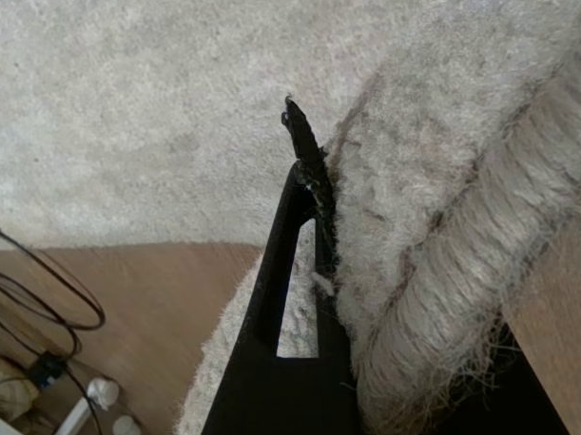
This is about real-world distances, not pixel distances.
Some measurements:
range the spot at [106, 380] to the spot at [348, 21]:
97 centimeters
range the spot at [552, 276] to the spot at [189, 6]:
33 centimeters
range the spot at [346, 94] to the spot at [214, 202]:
21 centimeters
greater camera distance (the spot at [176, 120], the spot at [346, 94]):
the spot at [176, 120]
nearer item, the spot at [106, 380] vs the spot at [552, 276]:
the spot at [552, 276]
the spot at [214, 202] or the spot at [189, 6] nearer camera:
the spot at [189, 6]
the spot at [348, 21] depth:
38 centimeters
